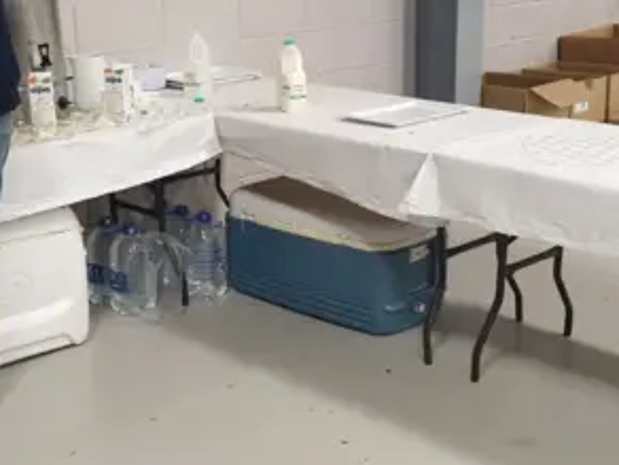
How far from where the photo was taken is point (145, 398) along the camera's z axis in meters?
2.73

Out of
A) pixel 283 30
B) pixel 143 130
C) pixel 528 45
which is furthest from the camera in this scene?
pixel 528 45

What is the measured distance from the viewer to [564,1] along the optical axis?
5.59 metres

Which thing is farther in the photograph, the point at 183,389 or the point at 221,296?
the point at 221,296

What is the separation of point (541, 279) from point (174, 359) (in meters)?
1.33

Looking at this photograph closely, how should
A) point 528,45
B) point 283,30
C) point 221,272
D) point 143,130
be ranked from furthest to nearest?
1. point 528,45
2. point 283,30
3. point 221,272
4. point 143,130

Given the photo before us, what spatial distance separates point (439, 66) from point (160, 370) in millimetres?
2339

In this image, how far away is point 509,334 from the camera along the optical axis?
10.3 ft

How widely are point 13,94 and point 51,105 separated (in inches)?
16.0

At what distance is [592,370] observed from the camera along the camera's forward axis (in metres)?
2.90

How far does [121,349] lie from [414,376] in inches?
32.8

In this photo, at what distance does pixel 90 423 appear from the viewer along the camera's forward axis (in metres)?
2.60

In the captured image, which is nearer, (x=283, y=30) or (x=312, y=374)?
(x=312, y=374)

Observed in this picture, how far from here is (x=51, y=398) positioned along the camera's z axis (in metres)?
2.73

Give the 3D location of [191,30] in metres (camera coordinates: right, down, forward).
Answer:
(-0.43, -0.73, 3.83)

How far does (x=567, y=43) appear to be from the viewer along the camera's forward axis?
5.57 metres

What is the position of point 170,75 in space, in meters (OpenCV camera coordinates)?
(-0.47, -0.54, 3.58)

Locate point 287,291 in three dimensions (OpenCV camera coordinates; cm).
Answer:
(-7, 18, 331)

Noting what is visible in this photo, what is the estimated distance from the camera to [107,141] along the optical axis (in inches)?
111

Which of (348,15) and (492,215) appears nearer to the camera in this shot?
(492,215)

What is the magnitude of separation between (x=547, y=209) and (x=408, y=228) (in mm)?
770

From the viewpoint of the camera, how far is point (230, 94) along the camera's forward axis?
335cm

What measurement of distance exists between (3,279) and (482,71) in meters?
2.84
